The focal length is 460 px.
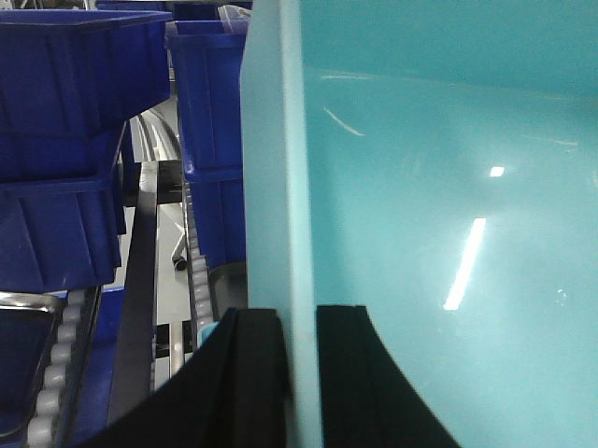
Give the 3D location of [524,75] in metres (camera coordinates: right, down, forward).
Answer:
(0.127, -0.069, 0.250)

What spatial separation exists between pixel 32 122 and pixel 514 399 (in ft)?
2.267

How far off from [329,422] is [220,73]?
1.695 feet

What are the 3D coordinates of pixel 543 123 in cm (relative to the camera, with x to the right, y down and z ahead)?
(13.9, -4.4, 25.5)

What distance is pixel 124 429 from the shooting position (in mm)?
70

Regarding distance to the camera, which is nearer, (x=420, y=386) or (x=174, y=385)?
(x=174, y=385)

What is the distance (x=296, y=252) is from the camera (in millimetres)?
116

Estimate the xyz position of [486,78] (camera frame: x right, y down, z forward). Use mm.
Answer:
(106, -67, 250)

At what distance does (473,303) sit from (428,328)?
2.6cm

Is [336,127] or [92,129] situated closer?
[336,127]

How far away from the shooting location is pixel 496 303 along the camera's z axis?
222 mm

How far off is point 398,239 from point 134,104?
27.73 inches

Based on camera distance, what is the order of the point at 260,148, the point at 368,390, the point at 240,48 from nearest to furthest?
the point at 368,390 < the point at 260,148 < the point at 240,48

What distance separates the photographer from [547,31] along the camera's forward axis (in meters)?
0.241

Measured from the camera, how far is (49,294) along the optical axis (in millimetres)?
654

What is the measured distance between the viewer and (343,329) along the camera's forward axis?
10.0cm

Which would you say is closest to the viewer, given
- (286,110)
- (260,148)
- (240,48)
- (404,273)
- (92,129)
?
(286,110)

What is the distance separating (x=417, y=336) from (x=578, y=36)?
176 mm

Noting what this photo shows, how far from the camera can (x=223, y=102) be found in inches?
22.37

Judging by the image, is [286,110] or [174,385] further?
[286,110]

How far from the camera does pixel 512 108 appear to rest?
0.254 m

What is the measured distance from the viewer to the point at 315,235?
22.7cm

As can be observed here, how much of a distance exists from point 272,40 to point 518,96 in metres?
0.166
